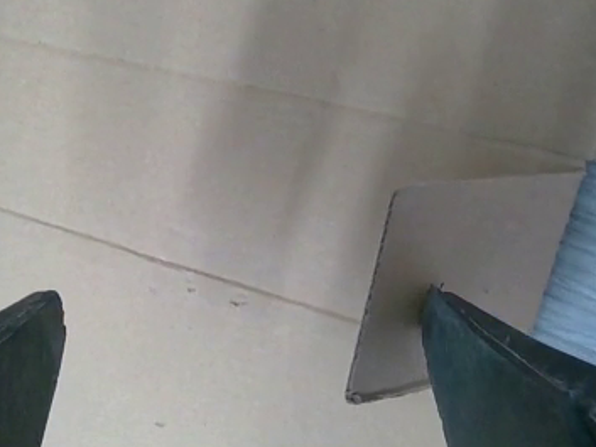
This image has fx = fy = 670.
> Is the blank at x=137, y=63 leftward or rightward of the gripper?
The answer is left.
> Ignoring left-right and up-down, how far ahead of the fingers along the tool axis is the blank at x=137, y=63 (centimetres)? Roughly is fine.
8 cm more.
